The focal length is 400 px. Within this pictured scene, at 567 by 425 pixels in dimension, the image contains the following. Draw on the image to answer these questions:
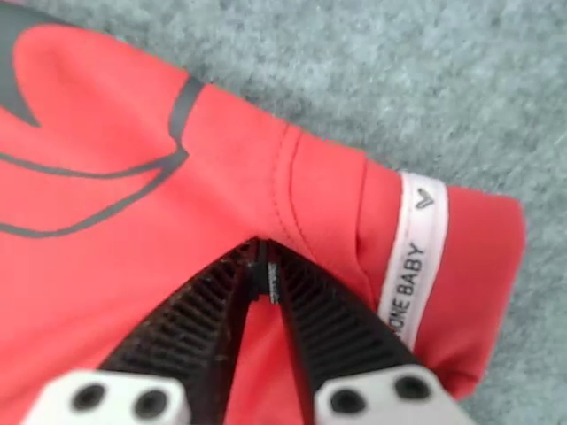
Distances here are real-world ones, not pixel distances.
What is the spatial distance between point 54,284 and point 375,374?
96mm

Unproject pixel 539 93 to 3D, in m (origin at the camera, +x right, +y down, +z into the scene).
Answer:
(0.070, -0.030, 0.108)

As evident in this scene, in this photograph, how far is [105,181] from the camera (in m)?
0.112

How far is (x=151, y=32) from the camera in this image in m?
0.101

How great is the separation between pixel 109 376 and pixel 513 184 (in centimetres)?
11.5

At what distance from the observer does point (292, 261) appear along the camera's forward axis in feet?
0.382

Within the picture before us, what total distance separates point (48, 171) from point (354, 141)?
8.4 centimetres

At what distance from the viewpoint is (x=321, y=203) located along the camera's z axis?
10.8 cm

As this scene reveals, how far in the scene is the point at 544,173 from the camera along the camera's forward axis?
11.6cm

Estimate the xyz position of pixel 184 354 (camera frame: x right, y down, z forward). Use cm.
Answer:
(-2.0, 3.2, 8.7)

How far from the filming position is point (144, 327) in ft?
0.307

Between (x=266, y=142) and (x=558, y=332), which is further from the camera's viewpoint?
(x=558, y=332)

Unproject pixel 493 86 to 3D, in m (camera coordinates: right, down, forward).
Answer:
(0.057, -0.032, 0.107)

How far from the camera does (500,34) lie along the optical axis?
0.103 meters

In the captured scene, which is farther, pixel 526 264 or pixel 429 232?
pixel 526 264

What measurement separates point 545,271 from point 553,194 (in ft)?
0.084

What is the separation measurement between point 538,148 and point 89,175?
12.6 cm

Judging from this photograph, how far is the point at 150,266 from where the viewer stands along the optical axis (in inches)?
4.71

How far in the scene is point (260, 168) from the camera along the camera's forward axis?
10.8 cm

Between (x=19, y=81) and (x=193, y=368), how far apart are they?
83 millimetres

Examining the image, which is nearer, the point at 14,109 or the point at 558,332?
the point at 14,109
